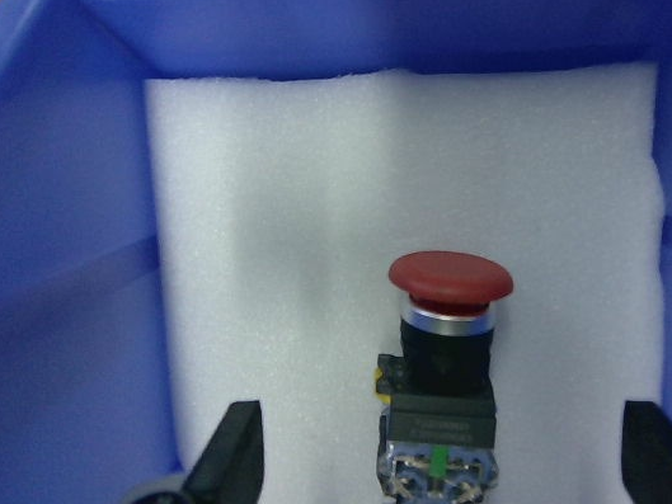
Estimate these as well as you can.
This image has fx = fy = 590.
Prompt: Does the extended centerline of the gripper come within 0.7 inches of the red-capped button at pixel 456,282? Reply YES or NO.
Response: NO

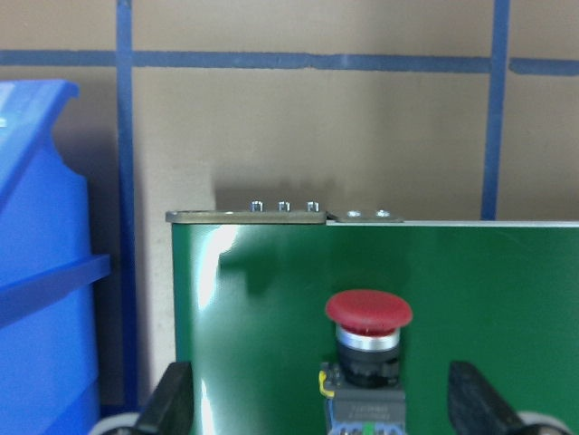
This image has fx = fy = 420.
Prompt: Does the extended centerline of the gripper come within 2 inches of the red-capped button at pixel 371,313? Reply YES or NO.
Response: YES

